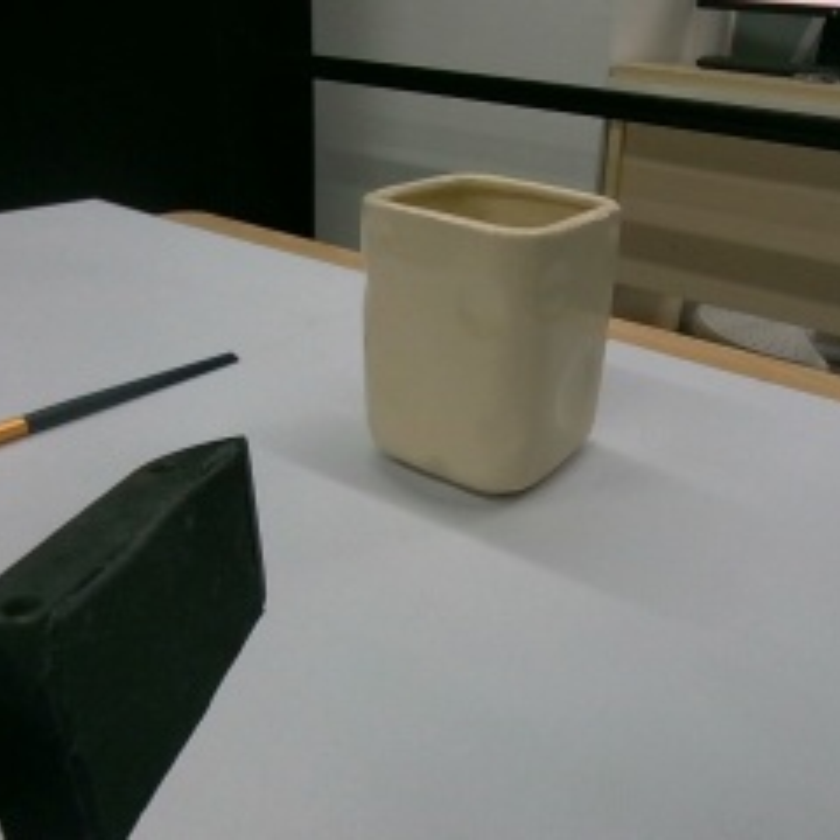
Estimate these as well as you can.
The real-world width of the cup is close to 0.09 meters.
